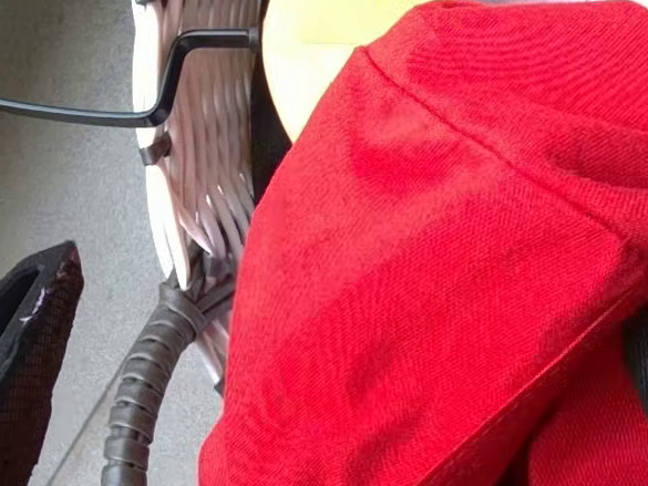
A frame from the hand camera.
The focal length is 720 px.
Prompt: Determine whether the surface at 113,50 or the surface at 196,41 is closer to the camera.
Response: The surface at 196,41.

Prompt: Determine whether the surface at 108,164 or the surface at 203,7 is closer to the camera.
Response: The surface at 203,7.

Prompt: Determine whether the surface at 237,89 or the surface at 83,172 is closer to the camera.
Response: The surface at 237,89.

Prompt: Give the depth of the surface at 162,60 relative to the camera.
Response: 0.205 meters.

Prompt: How far apart, point to point, are the surface at 237,89 and the surface at 108,164?
Response: 0.355 meters.

Prompt: How far do you reckon the surface at 196,41 is from the surface at 203,7?
Response: 0.015 meters.

Prompt: distance the surface at 162,60 and the surface at 113,50
Response: 0.363 meters.

